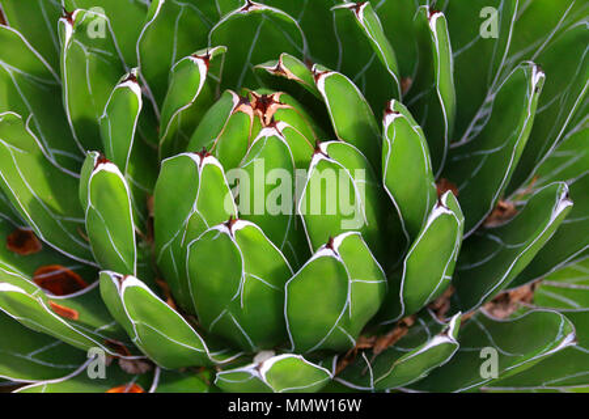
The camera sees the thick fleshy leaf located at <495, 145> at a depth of 27.6 in.
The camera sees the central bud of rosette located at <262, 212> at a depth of 25.6 in.
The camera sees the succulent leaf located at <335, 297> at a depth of 25.1 in.
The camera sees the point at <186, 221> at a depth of 25.8 in.
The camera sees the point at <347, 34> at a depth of 28.7 in.
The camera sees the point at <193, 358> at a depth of 26.4 in.
